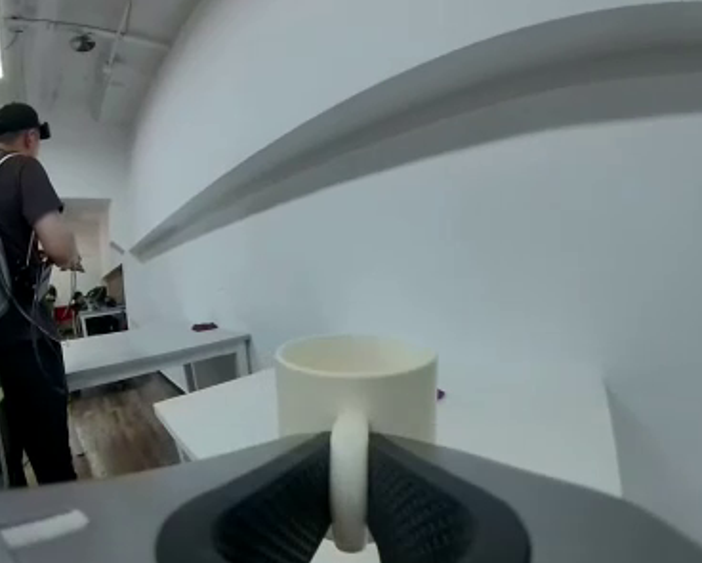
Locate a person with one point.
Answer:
(39, 367)

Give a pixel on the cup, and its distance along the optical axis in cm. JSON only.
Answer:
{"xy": [353, 380], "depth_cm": 10.8}

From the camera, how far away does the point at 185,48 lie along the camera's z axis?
1552 millimetres

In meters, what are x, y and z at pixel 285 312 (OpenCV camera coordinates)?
(-0.269, 0.124, 1.155)

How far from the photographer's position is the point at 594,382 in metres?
0.483

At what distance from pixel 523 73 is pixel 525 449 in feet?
2.449

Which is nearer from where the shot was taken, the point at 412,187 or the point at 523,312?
the point at 523,312

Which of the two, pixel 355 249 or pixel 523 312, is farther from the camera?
pixel 355 249

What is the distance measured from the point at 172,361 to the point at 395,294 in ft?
3.244

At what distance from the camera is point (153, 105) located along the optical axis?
2028 mm

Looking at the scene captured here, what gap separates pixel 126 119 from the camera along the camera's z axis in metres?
2.631

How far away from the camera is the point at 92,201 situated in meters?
2.616

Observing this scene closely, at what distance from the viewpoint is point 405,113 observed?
0.739m

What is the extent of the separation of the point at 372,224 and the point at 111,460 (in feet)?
6.755

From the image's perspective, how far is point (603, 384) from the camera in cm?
46.5

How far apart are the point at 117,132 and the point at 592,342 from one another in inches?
171.08

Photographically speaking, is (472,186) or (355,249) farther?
(355,249)

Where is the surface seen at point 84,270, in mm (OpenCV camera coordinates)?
(-3824, -207, 3288)

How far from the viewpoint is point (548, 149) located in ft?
1.713
